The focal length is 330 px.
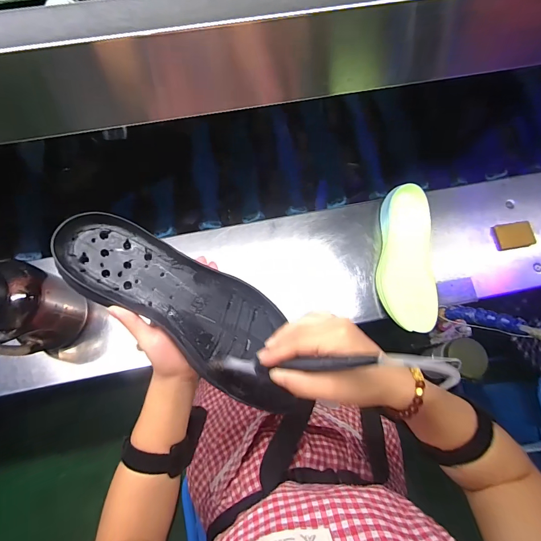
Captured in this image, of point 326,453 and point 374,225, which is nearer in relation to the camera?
point 326,453

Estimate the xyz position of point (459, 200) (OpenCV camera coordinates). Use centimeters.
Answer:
(38.7, -14.3, 67.8)

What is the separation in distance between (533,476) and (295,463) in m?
0.254

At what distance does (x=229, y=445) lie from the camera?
0.521m

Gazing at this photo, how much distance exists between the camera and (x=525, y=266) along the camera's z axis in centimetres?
67.7

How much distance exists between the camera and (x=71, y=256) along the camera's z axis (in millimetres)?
337

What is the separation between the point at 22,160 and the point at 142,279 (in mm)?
566

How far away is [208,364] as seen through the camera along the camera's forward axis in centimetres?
36.6

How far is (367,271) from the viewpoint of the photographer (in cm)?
65.3

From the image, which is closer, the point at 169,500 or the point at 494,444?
the point at 494,444

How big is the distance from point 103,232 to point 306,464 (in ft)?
1.238

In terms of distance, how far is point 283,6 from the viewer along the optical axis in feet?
0.880

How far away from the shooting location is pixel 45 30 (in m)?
0.256

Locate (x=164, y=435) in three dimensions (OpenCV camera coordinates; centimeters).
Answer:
(-11.5, 18.0, 36.3)

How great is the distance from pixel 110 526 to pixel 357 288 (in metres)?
0.510

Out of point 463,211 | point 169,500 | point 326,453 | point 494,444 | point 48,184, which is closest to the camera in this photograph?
point 494,444

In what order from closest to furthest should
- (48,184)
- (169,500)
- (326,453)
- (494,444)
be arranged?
1. (494,444)
2. (169,500)
3. (326,453)
4. (48,184)

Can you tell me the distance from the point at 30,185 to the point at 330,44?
2.320 feet

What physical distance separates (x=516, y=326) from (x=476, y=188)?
1.103 feet

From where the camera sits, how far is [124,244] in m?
0.359

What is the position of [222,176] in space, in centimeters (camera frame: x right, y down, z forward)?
(-11.5, -22.5, 79.6)

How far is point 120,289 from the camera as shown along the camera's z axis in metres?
0.344

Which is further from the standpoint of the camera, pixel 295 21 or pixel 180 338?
pixel 295 21
